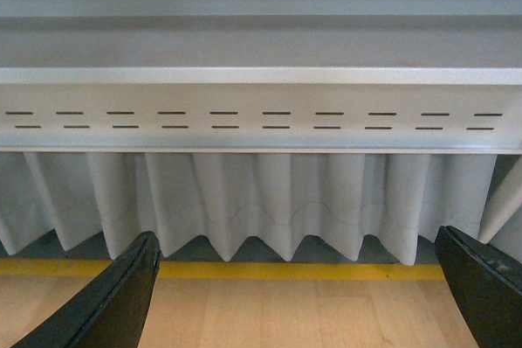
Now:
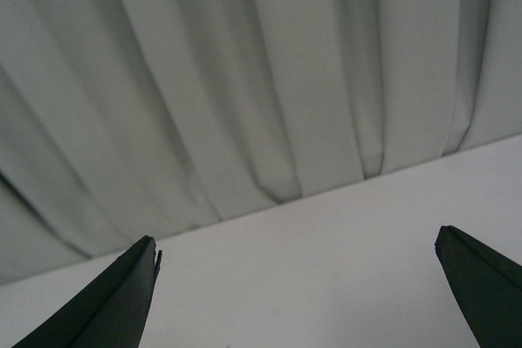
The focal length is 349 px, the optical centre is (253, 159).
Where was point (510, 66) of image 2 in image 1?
out of view
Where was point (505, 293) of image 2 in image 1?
on the gripper
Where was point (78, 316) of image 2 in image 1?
on the gripper
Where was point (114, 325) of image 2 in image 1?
on the gripper
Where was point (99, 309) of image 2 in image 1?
on the gripper
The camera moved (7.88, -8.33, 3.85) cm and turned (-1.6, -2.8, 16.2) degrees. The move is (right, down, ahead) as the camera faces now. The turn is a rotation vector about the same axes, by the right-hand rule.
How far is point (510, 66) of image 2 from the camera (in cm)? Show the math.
In image 1: out of view, so can't triangulate
Depth ≈ 39.0 cm
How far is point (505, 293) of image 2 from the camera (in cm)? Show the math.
In image 1: it moves with the camera, so can't triangulate
Depth ≈ 7.1 cm
